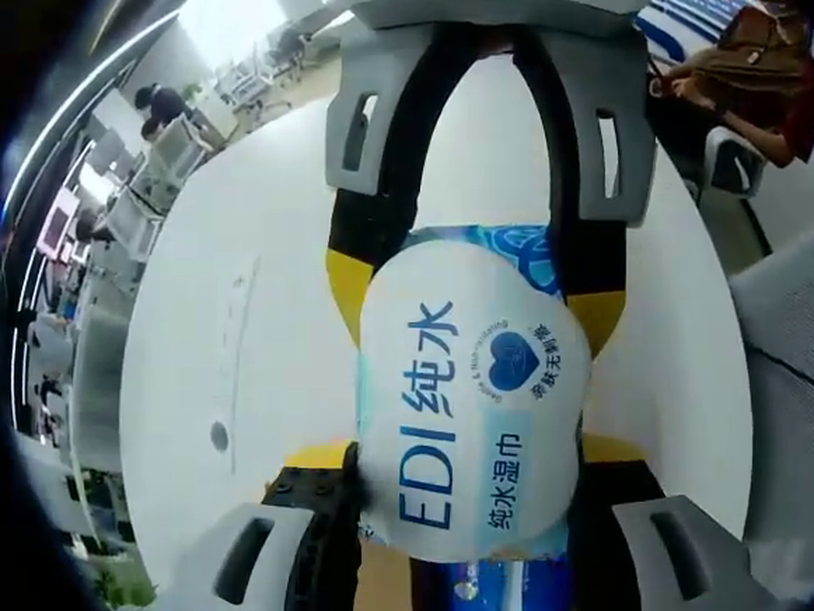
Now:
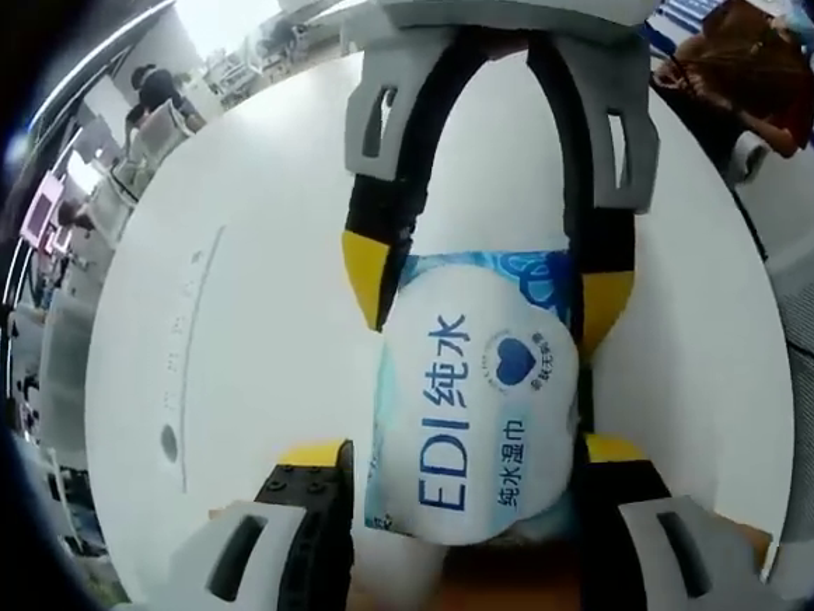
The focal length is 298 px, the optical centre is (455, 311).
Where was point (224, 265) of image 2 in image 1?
[266, 291]
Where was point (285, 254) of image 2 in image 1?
[319, 285]
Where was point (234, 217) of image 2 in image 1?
[269, 249]
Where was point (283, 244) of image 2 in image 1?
[317, 277]
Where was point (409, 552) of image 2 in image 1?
hidden
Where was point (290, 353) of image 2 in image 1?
[328, 364]
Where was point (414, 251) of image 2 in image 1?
hidden
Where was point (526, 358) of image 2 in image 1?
moved
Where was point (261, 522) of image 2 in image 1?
on the gripper
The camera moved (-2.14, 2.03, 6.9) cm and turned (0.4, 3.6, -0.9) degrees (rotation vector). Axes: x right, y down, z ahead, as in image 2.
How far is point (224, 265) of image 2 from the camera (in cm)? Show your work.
Same point in image 1: (266, 291)
Lens distortion: too large to triangulate
Depth ≈ 23.1 cm
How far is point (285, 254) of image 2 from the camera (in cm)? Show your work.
Same point in image 1: (319, 285)
Lens distortion: too large to triangulate
Depth ≈ 22.1 cm
